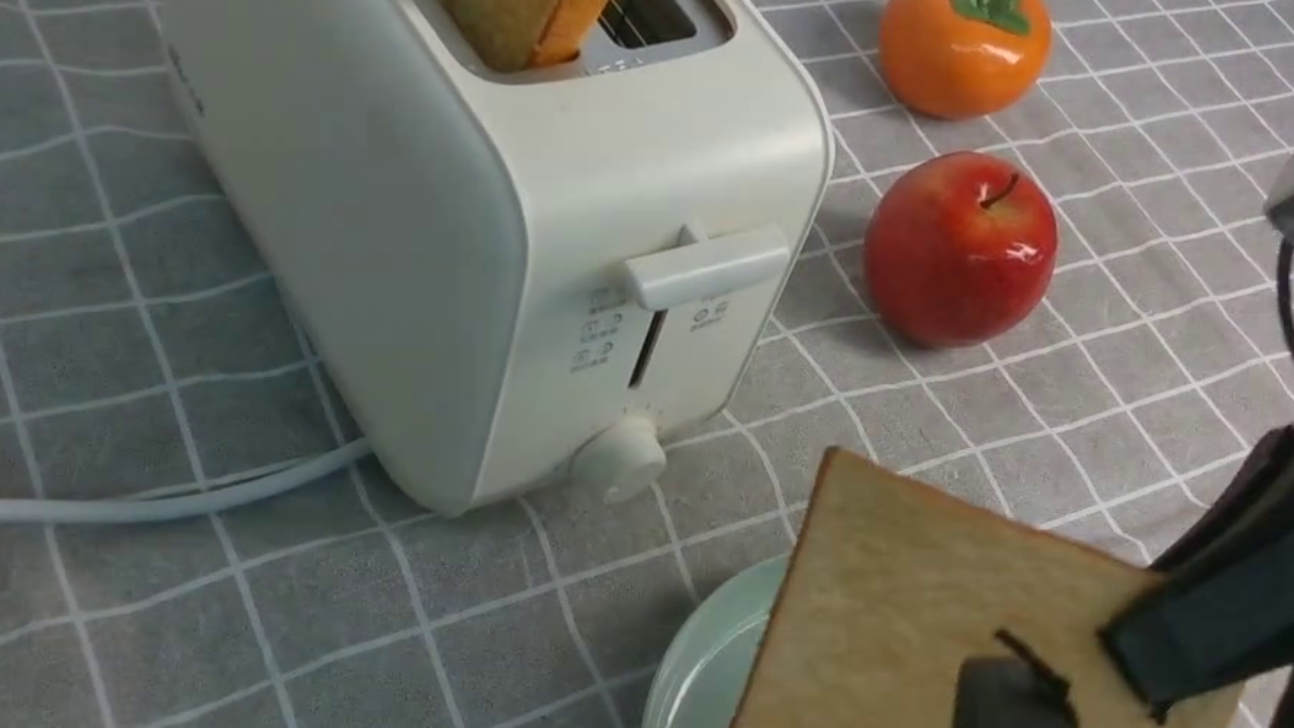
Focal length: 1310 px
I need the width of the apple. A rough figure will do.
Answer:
I'd put it at 82mm.
